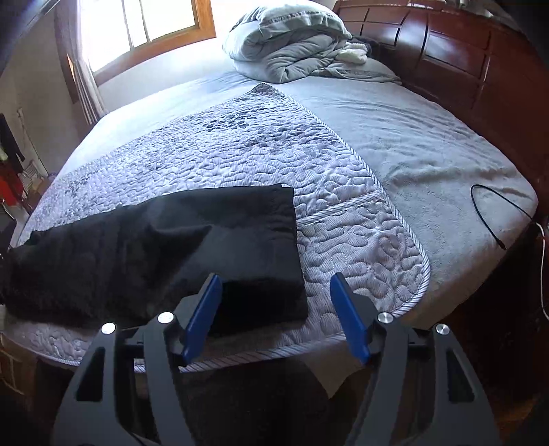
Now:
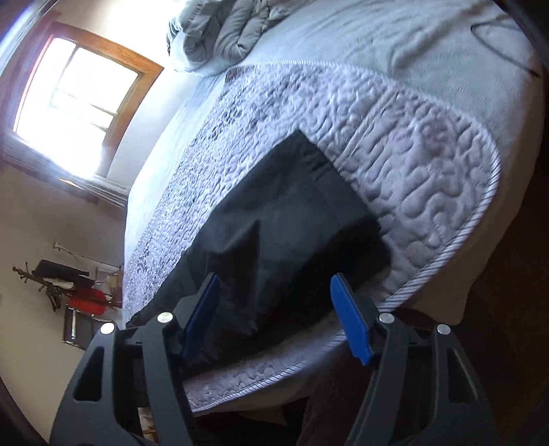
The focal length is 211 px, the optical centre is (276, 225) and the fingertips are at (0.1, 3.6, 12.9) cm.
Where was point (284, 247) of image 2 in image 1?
[214, 262]
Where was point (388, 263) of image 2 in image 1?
[302, 319]
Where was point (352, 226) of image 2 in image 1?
[281, 279]
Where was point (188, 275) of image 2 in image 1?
[115, 229]
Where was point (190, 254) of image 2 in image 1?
[131, 214]
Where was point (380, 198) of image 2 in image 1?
[318, 268]
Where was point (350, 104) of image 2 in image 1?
[338, 185]
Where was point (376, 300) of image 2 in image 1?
[280, 342]
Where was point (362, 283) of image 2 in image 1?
[272, 323]
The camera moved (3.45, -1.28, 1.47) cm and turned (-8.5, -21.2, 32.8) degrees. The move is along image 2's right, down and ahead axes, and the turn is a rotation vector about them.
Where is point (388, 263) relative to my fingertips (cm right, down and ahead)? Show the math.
Same point in image 1: (302, 319)
Lens distortion: too large to triangulate
Estimated depth ≈ 14.7 cm
Right of the camera ≈ 8.8 cm
Down from the camera ≈ 3.0 cm
From the fingertips = (right, down, depth) − fingertips = (8.8, 3.0, 14.7) − (0.1, 3.6, 12.9) = (8.7, -0.6, 1.8) cm
Would closing now pinch that exact spot? no
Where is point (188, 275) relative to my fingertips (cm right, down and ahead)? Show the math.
Same point in image 1: (115, 229)
Lens distortion: too large to triangulate
Estimated depth ≈ 25.8 cm
Right of the camera ≈ -11.6 cm
Down from the camera ≈ 6.7 cm
From the fingertips = (right, down, depth) − fingertips = (-11.6, 6.7, 25.8) − (0.1, 3.6, 12.9) = (-11.7, 3.1, 12.9) cm
Would closing now pinch that exact spot? no
